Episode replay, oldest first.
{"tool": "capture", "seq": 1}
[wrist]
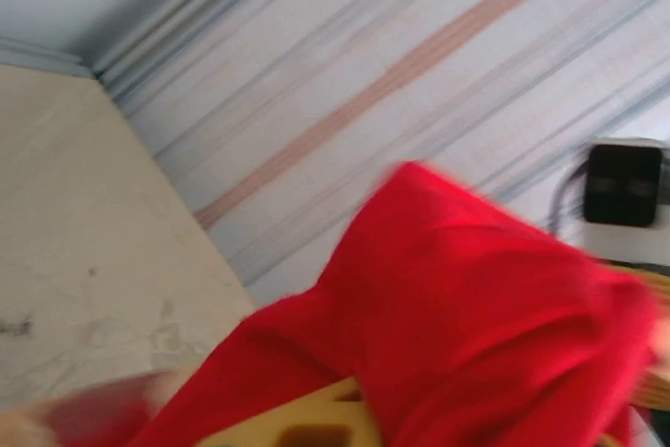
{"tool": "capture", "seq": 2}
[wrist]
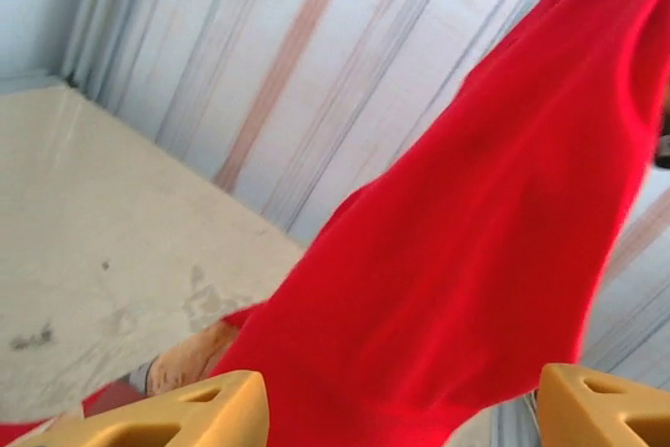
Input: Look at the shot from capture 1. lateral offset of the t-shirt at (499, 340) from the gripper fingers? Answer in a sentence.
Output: I'd say 0.014 m right.
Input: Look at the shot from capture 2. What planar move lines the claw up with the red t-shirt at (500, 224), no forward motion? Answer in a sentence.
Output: Shift it 0.025 m right and 0.016 m up.
